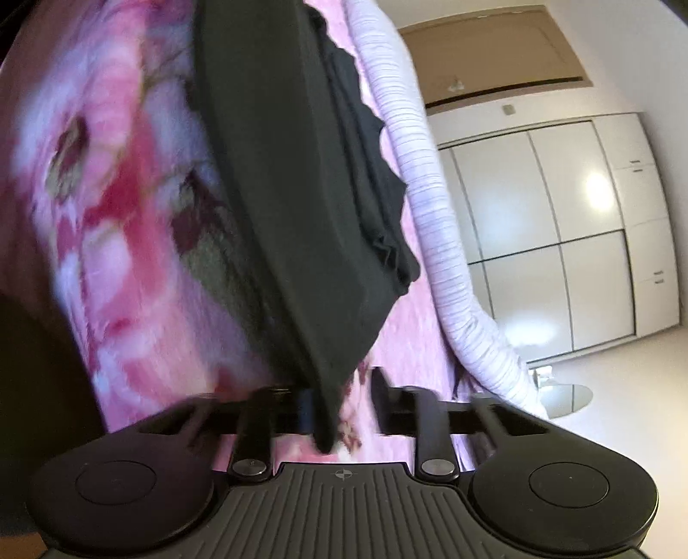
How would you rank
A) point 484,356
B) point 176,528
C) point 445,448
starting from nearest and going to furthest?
point 176,528 < point 445,448 < point 484,356

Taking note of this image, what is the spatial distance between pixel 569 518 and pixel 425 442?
0.128 ft

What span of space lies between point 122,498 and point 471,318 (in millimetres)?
864

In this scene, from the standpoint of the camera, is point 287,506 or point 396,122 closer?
point 287,506

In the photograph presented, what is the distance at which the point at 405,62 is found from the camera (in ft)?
2.77

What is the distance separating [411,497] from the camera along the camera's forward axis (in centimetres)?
5.0

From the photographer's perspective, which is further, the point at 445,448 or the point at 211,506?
the point at 445,448

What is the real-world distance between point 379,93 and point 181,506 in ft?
3.38

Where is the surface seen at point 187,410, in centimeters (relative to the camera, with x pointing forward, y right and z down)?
(8.0, -4.6, 3.2)

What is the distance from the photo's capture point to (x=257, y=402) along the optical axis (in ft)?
0.29

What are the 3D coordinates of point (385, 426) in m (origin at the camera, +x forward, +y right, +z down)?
(0.095, 0.012, 0.040)

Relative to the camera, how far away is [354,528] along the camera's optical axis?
0.04 meters

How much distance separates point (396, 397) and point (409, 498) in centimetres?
5.1

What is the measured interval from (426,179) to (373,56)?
46.7cm

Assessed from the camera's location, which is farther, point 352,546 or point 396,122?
point 396,122

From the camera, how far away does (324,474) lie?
57 millimetres

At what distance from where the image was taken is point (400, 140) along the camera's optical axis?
2.735ft

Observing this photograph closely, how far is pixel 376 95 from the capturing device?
82.8cm

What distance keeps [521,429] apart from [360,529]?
0.178 ft

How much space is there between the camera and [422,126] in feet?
2.68

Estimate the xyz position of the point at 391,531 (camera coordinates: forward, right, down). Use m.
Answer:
(0.041, 0.007, 0.038)

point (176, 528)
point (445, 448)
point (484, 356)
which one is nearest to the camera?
point (176, 528)

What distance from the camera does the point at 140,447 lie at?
0.180 ft
